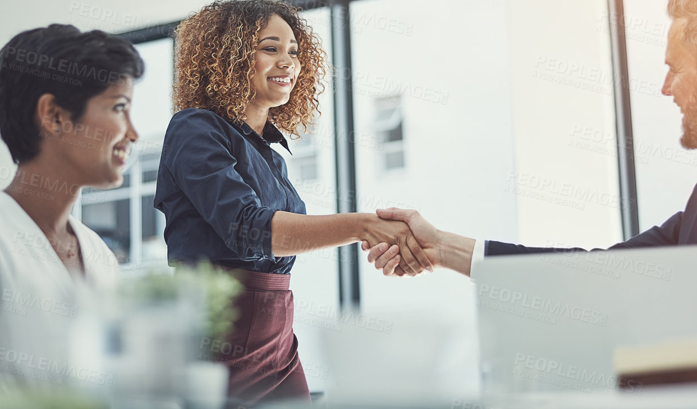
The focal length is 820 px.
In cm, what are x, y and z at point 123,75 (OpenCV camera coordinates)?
(-28, -16, 101)

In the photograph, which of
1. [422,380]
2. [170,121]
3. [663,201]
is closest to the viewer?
[422,380]

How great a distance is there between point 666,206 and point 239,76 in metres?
1.58

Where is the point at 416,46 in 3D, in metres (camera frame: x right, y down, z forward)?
(0.23, -0.53, 2.82)

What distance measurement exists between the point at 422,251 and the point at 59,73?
804 millimetres

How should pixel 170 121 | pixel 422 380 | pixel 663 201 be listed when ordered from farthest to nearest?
pixel 663 201, pixel 170 121, pixel 422 380

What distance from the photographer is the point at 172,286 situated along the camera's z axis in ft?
3.29

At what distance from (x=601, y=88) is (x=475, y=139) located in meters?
0.43

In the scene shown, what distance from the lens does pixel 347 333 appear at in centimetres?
96

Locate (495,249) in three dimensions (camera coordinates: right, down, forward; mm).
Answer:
(253, 78, 1426)

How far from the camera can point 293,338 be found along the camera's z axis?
1332mm

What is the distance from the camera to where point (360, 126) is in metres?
2.85

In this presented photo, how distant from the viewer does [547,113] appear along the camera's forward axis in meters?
2.54

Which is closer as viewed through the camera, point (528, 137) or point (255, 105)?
point (255, 105)

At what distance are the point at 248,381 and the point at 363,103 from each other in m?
1.80

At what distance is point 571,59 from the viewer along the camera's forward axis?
253cm

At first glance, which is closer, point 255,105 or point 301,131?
point 255,105

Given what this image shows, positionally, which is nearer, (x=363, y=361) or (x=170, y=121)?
(x=363, y=361)

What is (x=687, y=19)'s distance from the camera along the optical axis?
49.6 inches

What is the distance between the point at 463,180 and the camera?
2705 mm

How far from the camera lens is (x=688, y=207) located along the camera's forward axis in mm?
1251

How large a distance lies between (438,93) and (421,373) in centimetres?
195

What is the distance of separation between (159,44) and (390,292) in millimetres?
1135
